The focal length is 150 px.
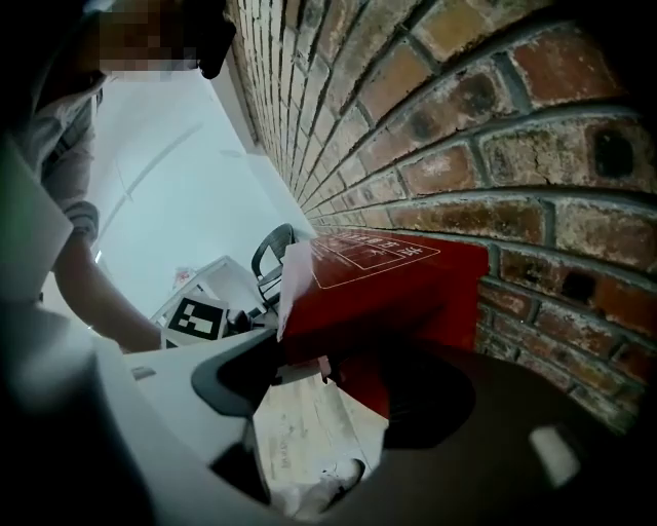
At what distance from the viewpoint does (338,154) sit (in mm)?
312

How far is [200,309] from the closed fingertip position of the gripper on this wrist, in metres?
0.153

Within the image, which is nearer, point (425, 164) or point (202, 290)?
point (425, 164)

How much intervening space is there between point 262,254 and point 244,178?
0.764m

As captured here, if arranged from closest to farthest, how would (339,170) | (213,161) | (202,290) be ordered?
(339,170) → (202,290) → (213,161)

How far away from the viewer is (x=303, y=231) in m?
1.487

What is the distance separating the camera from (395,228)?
11.91 inches

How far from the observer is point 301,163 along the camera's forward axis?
0.570 meters

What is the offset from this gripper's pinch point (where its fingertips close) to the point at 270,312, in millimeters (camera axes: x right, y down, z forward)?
(-652, 546, 1484)

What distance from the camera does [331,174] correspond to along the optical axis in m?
0.408

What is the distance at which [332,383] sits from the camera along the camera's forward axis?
602 mm

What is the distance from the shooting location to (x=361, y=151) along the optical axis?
0.241m

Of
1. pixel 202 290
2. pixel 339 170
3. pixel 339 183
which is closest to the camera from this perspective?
pixel 339 170

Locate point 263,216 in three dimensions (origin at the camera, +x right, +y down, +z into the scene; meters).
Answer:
(-0.650, -0.412, 1.405)

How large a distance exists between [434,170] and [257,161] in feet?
5.144

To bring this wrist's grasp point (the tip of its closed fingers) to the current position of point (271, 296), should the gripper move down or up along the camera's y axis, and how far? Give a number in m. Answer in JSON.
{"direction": "down", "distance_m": 0.380}

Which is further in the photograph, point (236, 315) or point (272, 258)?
point (272, 258)

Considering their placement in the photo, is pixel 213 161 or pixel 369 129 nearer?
pixel 369 129

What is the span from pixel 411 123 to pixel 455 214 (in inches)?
4.82

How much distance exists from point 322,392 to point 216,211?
169.4 cm

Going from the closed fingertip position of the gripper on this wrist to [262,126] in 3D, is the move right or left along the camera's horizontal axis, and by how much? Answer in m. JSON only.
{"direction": "left", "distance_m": 0.401}

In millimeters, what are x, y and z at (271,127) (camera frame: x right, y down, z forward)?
(-285, -635, 590)

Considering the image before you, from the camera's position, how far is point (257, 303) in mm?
1609

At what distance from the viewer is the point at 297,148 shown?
50.2 centimetres

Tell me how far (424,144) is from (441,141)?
2.4 cm

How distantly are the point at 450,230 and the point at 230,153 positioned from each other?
71.68 inches

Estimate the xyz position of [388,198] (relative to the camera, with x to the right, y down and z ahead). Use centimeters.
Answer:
(10.8, -11.1, 26.5)
